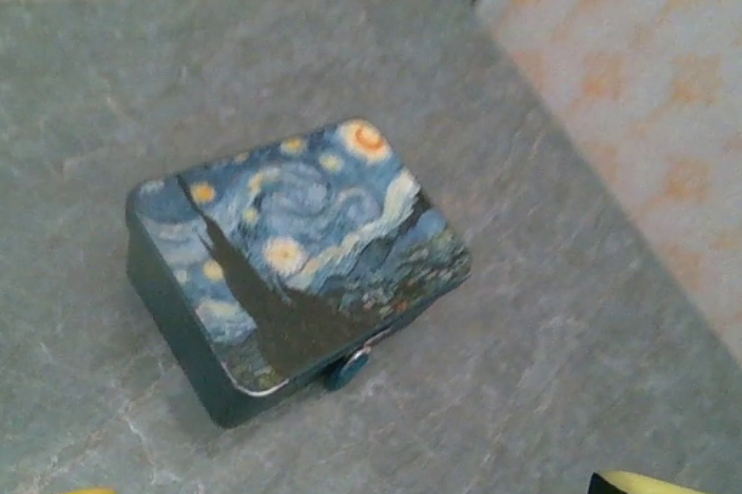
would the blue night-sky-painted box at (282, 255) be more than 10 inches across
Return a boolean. false
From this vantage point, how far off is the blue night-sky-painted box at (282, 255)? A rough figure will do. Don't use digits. twelve inches
